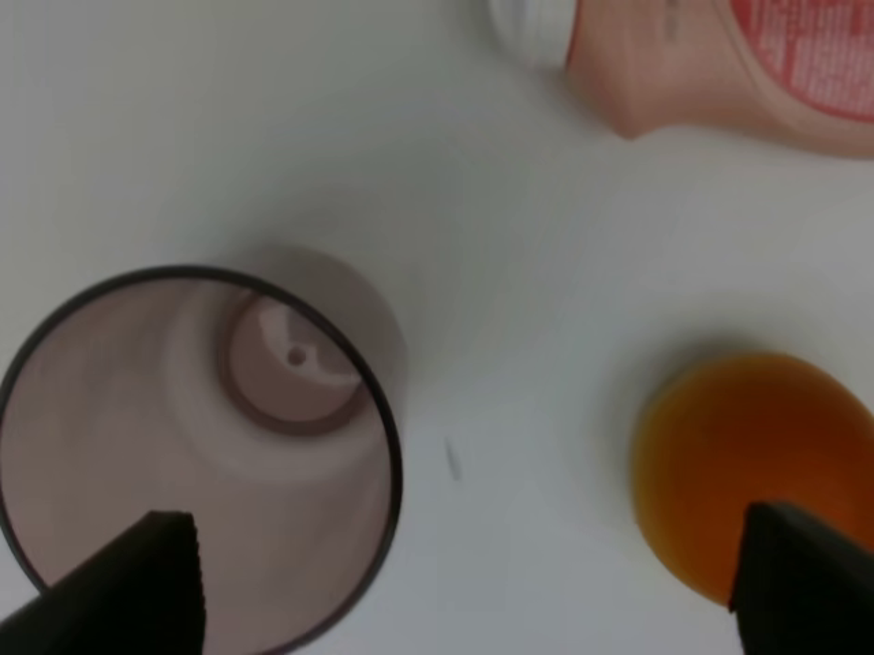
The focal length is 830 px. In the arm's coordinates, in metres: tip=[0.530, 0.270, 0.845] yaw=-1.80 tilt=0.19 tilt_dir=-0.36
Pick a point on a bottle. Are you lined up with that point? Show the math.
Bottle: at (774, 68)
Where the gripper would land: (443, 345)
Offset right in the image ≈ 0.077 m
Offset up in the image ≈ 0.073 m
Image right, in the arm's axes = (cos(yaw), sin(yaw)) = (cos(-1.80), sin(-1.80)) = (-0.227, -0.974)
Image up, in the arm's axes = (-sin(yaw), cos(yaw)) = (0.974, -0.227)
Move = offset right * image right + offset up * image up = 0.077 * (-0.227, -0.974) + 0.073 * (0.974, -0.227) = (0.054, -0.092) m
Goal = tip + move = (0.530, 0.270) + (0.054, -0.092) = (0.584, 0.178) m
Length of the move = sqrt(0.054^2 + (-0.092)^2) = 0.107 m
Lined up (within 0.02 m)? 0.107 >= 0.02, so no
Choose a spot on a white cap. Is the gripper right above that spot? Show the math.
White cap: at (536, 27)
Where the gripper would land: (443, 345)
Offset right in the image ≈ 0.022 m
Offset up in the image ≈ 0.084 m
Image right, in the arm's axes = (cos(yaw), sin(yaw)) = (cos(-1.80), sin(-1.80)) = (-0.227, -0.974)
Image up, in the arm's axes = (-sin(yaw), cos(yaw)) = (0.974, -0.227)
Move = offset right * image right + offset up * image up = 0.022 * (-0.227, -0.974) + 0.084 * (0.974, -0.227) = (0.077, -0.040) m
Goal = tip + move = (0.530, 0.270) + (0.077, -0.040) = (0.607, 0.230) m
Length of the move = sqrt(0.077^2 + (-0.040)^2) = 0.087 m
Lined up (within 0.02 m)? 0.087 >= 0.02, so no
